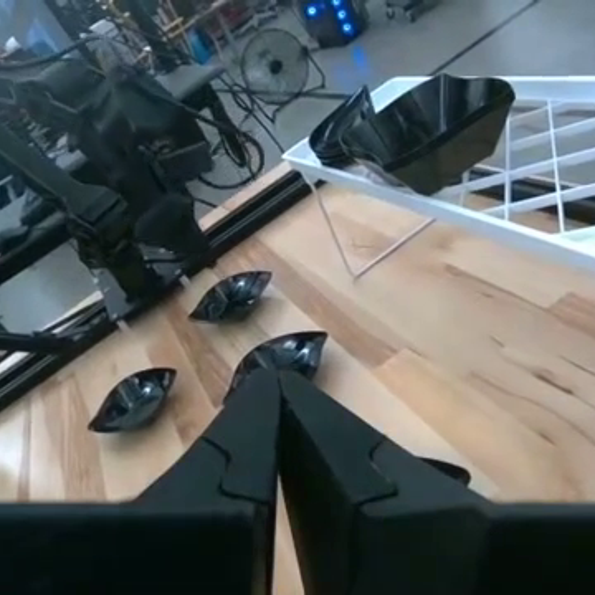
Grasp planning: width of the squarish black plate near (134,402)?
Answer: approximately 8.3cm
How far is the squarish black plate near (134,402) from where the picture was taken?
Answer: approximately 54.0cm
